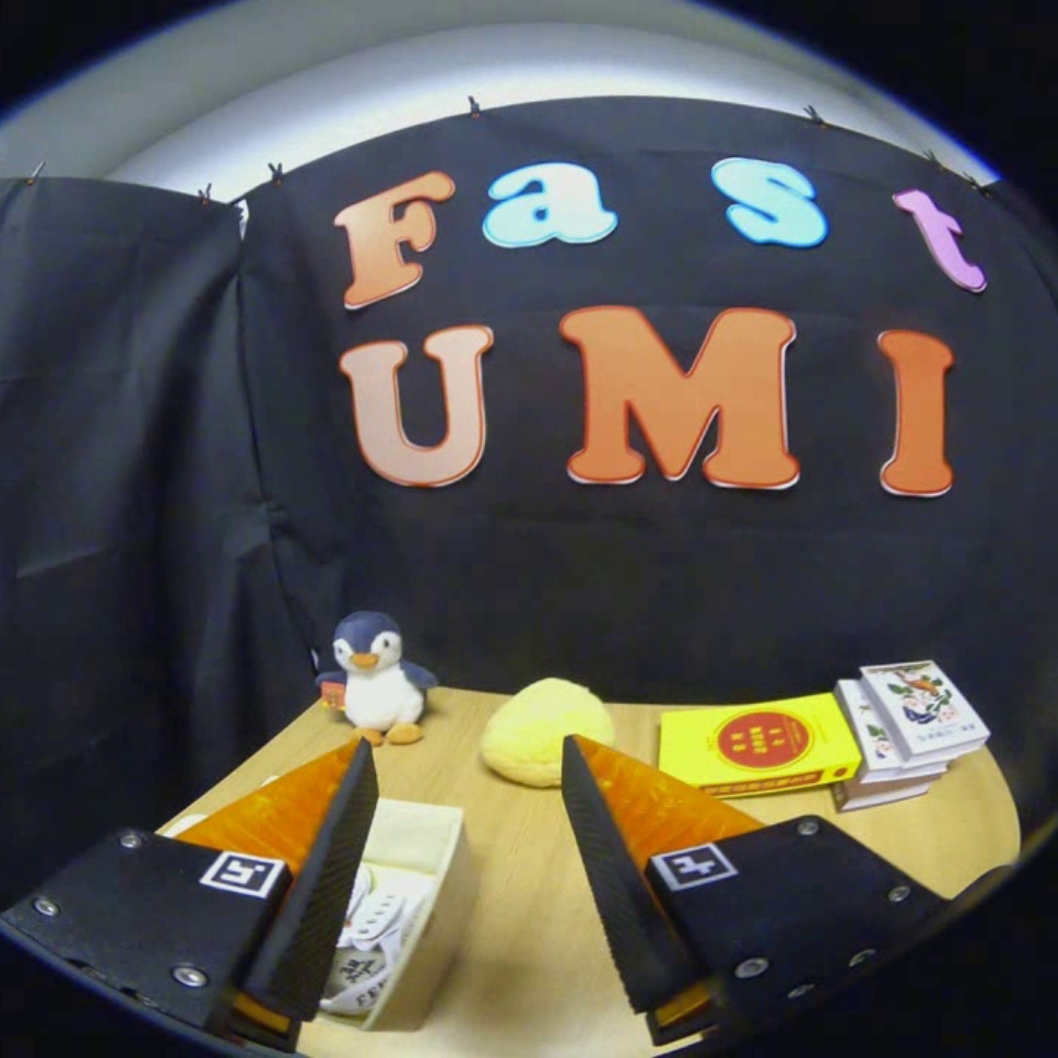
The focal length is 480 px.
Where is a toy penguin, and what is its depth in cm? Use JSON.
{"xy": [378, 679], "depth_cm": 65.9}
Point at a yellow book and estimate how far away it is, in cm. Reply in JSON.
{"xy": [757, 744], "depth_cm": 48.1}
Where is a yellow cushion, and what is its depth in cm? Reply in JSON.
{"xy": [545, 729], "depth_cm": 53.4}
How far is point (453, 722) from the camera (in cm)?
69.7
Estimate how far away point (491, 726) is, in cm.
57.4
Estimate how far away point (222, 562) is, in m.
0.958
